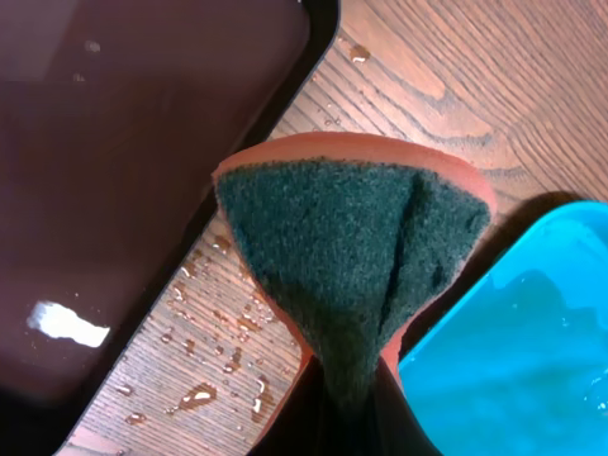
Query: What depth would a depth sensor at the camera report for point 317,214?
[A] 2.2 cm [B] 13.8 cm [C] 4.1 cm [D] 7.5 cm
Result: D
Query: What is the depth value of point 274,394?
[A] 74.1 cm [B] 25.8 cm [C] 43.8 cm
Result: B
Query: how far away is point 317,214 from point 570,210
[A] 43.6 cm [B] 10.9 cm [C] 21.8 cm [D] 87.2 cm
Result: C
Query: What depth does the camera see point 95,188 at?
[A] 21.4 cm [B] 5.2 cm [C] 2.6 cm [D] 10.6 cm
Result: A
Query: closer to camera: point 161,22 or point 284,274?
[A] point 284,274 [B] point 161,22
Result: A
